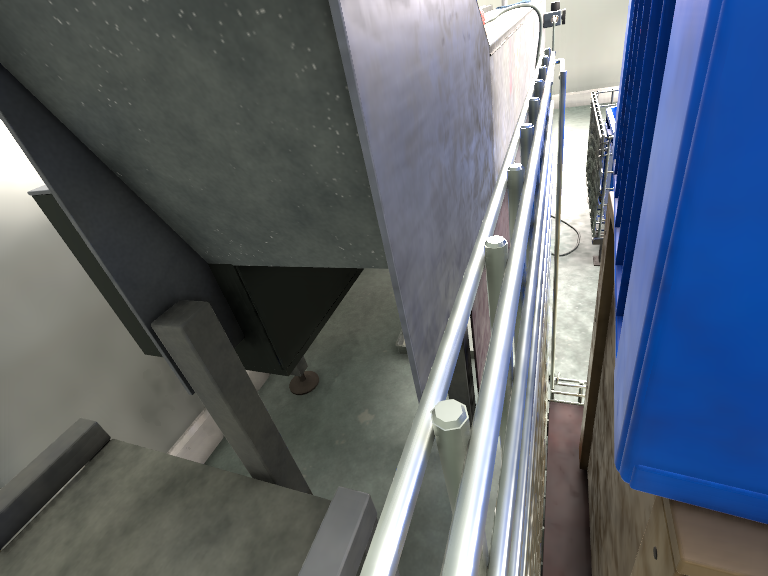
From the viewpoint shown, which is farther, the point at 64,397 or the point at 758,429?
the point at 64,397

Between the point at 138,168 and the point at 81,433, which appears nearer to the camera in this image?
the point at 138,168

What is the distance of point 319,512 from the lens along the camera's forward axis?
439mm

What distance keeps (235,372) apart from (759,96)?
428 mm

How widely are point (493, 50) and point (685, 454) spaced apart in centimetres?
51.2

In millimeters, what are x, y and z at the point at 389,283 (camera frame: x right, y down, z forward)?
(20, -16, 1466)

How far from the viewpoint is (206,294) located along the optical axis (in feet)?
1.41

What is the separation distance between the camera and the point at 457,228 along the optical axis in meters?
0.37

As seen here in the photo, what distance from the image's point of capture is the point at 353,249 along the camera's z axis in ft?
1.11

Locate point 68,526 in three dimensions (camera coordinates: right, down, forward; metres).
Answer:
(-0.383, 0.290, 0.486)

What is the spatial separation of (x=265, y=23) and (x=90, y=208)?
0.738 ft

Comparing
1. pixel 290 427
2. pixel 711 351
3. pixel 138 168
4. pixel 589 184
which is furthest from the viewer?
pixel 589 184

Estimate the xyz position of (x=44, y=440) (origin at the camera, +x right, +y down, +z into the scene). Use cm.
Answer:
(-56.8, 25.5, 66.9)

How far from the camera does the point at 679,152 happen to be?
0.11 m

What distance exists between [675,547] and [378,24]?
270mm

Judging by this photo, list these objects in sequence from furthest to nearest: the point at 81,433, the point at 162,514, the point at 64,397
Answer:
the point at 64,397 > the point at 81,433 > the point at 162,514

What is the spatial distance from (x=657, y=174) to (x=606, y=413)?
41.4 centimetres

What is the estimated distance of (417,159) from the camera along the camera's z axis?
25.6 centimetres

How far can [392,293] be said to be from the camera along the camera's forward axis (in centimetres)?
140.8

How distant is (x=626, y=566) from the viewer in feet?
1.07

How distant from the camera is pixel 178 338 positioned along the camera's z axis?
36.6 cm

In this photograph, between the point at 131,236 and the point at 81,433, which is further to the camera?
the point at 81,433

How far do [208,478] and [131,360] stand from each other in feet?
1.39
